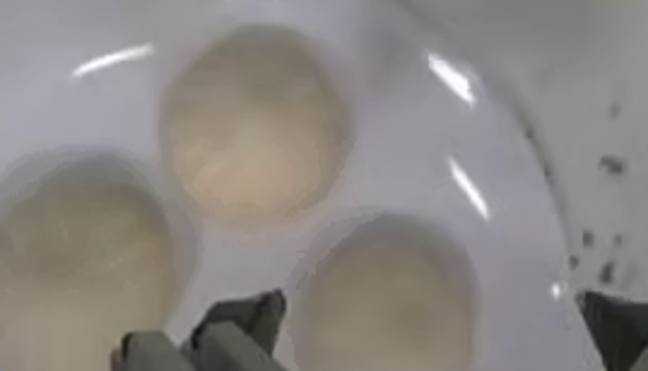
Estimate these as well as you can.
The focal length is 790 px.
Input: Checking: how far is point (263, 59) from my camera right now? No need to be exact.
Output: 14in
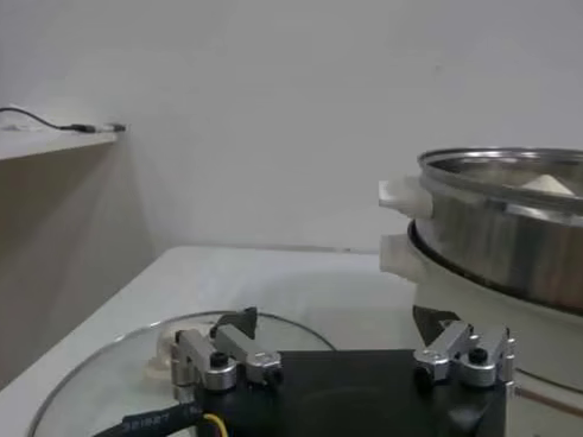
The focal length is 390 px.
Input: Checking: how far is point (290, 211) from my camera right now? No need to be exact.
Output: 29in
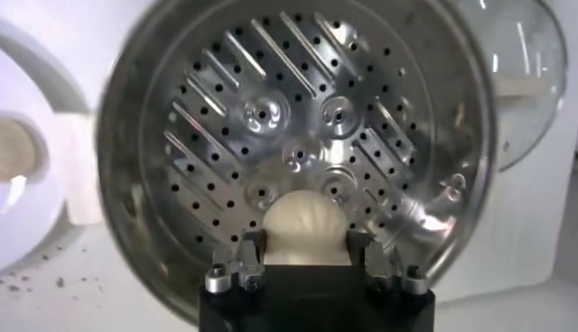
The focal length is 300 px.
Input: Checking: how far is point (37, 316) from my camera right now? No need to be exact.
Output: 16in
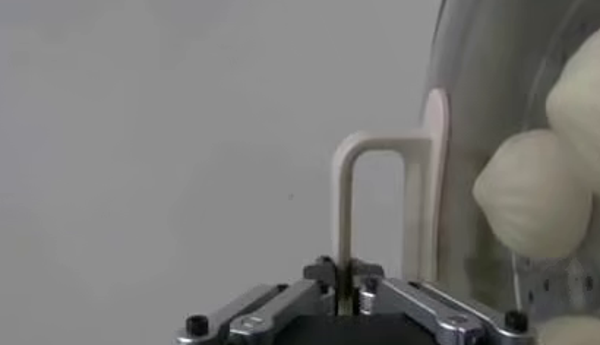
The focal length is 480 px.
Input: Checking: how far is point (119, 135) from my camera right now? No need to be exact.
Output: 22in
